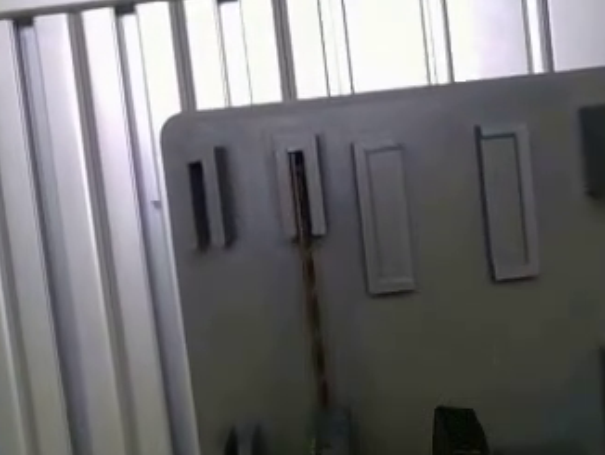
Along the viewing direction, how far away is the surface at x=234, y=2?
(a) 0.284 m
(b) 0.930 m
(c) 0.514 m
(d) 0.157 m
(a) 0.284 m
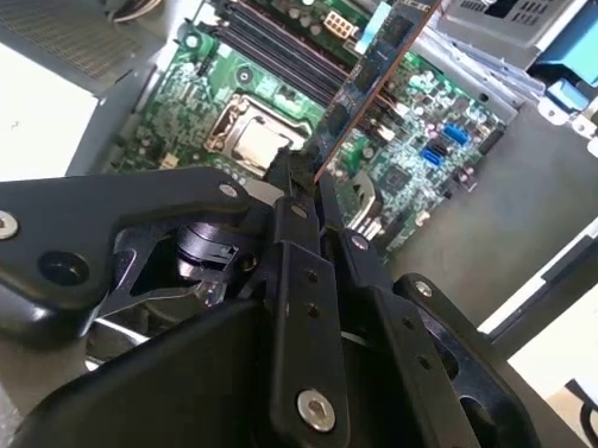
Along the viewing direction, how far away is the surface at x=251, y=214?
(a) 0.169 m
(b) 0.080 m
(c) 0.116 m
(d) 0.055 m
(c) 0.116 m
